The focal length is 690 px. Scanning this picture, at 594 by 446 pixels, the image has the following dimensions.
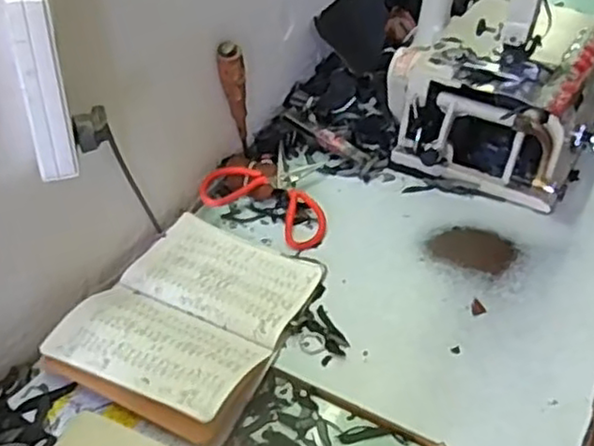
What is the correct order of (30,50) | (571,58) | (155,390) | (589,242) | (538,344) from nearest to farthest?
(30,50)
(155,390)
(538,344)
(589,242)
(571,58)

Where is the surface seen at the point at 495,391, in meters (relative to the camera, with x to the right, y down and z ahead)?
(0.205, 0.173, 0.717)

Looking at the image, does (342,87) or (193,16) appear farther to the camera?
(342,87)

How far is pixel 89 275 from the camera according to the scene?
786 millimetres

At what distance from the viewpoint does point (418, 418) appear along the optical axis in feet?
2.277

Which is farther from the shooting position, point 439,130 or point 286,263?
point 439,130

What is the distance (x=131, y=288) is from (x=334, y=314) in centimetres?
23.2

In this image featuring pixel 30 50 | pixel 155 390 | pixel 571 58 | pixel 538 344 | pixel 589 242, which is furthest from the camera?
pixel 571 58

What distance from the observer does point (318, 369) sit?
2.388ft

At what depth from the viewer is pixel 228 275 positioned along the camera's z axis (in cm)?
80.9

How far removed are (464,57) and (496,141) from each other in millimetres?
158

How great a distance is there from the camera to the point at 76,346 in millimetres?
684

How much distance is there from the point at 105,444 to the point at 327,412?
0.844 feet

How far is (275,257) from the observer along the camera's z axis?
848mm

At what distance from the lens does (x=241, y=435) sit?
2.200ft

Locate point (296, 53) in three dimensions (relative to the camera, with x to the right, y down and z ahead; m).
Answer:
(-0.002, -0.262, 1.067)

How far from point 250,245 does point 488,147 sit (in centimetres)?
43.3

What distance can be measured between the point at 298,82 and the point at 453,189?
301mm

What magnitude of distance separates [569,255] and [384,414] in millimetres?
348

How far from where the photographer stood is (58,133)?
58.7cm

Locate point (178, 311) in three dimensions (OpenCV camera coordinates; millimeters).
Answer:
(-132, 98, 766)

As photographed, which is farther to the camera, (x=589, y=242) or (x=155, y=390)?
(x=589, y=242)

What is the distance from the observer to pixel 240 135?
3.147 feet
